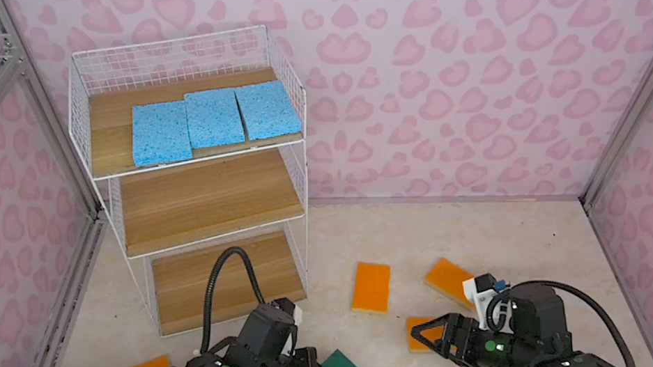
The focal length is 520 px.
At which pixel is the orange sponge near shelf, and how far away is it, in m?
(371, 283), 1.073 m
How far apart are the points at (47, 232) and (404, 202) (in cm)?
79.3
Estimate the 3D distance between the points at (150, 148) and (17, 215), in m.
0.46
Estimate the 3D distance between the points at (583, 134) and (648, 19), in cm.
25.5
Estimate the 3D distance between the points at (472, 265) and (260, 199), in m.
0.50
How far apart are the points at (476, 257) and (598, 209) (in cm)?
36.4
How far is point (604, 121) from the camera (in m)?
1.11
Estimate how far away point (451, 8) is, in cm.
93.3
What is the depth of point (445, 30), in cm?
96.0
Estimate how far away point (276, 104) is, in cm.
76.6
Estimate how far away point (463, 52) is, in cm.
98.9
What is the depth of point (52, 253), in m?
1.12
